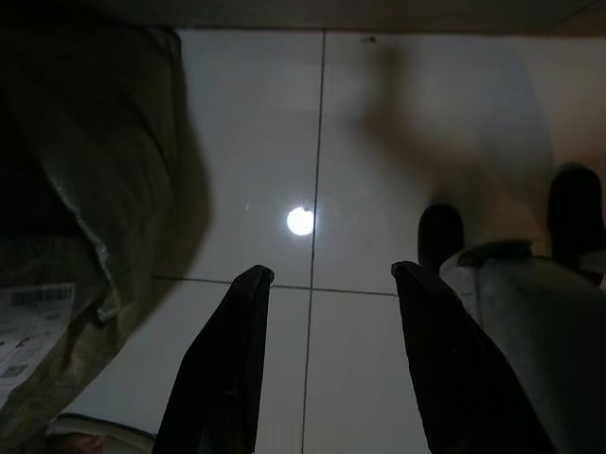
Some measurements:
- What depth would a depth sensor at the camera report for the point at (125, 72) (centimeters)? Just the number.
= 46.6
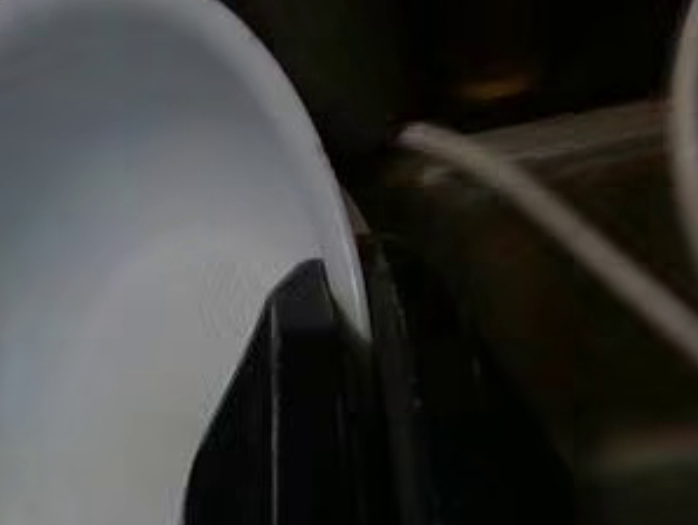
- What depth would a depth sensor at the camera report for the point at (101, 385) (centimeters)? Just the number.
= 17.0
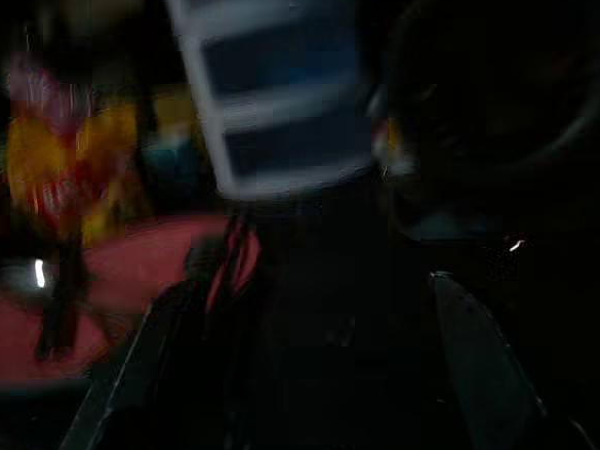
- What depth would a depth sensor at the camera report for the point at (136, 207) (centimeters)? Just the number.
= 48.7
